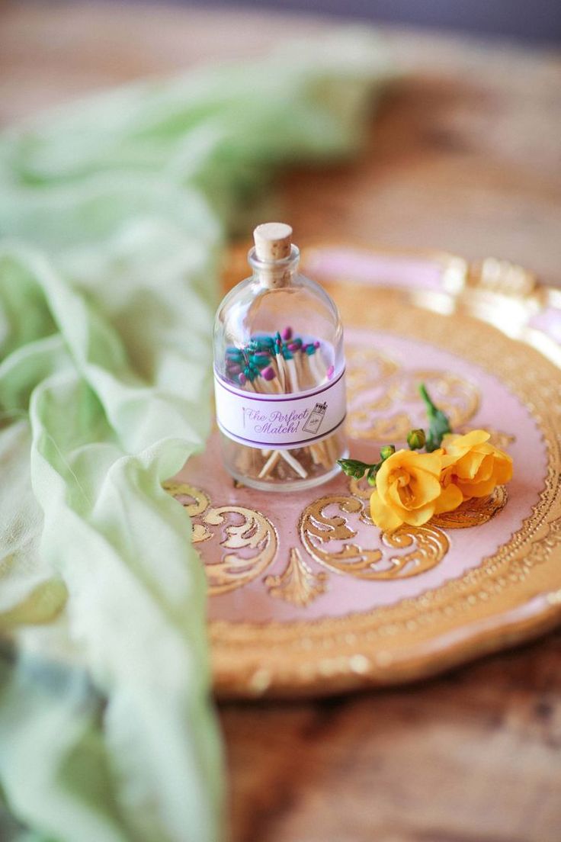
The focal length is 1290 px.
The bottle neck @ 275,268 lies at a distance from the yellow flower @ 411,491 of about ninety-seven millimetres.
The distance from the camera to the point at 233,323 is five hundred eleven millimetres.
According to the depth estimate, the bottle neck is four hundred eighty-two millimetres from the camera.
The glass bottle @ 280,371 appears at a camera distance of five hundred one millimetres.
